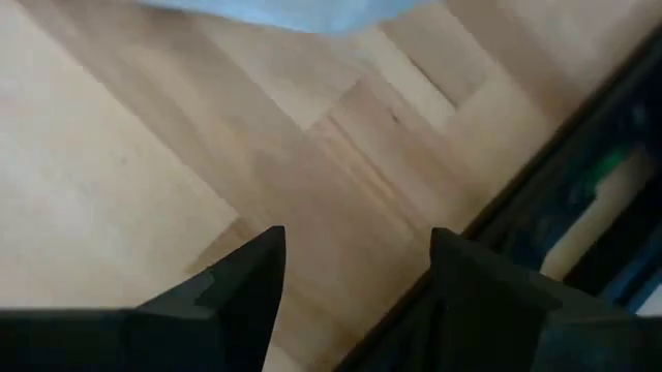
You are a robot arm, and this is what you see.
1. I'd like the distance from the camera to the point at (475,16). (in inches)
It's roughly 5.9 in from the lens.
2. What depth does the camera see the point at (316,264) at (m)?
About 0.143 m.
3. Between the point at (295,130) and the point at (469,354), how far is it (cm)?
About 9.9 cm.
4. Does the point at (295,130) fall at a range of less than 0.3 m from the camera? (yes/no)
yes
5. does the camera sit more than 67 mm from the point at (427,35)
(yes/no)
yes
